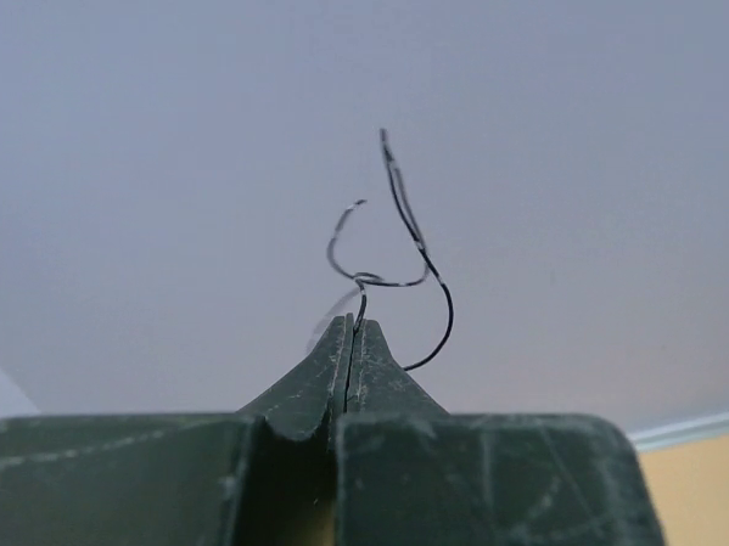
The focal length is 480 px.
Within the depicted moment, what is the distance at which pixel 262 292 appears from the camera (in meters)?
0.537

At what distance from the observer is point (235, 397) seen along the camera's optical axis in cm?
62.1

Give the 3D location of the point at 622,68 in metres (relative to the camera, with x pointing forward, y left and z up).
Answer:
(0.432, -0.239, 0.190)

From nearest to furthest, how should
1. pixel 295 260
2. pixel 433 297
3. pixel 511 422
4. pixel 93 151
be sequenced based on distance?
1. pixel 511 422
2. pixel 93 151
3. pixel 295 260
4. pixel 433 297

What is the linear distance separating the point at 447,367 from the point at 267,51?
0.427m

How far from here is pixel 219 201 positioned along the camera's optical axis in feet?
1.559

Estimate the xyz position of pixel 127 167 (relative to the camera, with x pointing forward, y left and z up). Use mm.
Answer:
(449, 223, 99)

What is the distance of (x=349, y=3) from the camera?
0.389 metres

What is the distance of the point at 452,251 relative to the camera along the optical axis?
0.528m

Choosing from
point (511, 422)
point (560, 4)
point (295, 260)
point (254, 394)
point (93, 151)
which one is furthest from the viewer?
point (254, 394)

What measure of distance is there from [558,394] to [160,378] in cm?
53.8

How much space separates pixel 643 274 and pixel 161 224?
1.810 feet

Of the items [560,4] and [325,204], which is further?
[325,204]

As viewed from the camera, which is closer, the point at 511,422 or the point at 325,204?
the point at 511,422

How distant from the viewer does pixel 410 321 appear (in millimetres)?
578

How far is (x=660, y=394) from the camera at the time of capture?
0.688 meters

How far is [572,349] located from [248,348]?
1.377 ft

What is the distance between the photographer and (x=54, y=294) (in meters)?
0.516

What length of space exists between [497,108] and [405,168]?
0.334 feet

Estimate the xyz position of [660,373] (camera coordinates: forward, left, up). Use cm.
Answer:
(66.4, -42.3, -14.4)

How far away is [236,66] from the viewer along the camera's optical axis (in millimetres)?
410

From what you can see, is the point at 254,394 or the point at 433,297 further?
the point at 254,394

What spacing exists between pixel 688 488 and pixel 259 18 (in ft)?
2.534
